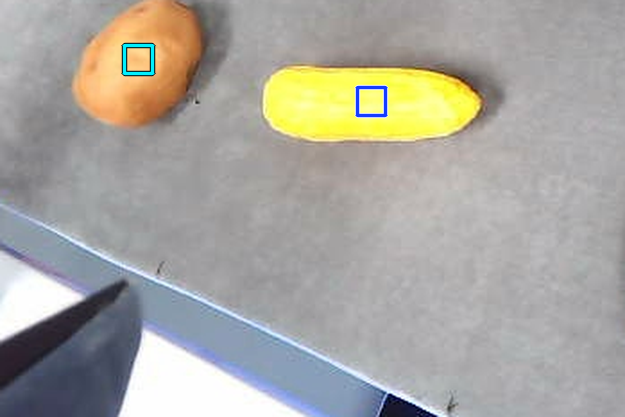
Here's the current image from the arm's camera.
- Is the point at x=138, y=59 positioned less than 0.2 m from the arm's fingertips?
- no
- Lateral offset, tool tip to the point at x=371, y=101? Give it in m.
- left 0.032 m
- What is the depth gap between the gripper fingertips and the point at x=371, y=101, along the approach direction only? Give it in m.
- 0.316 m
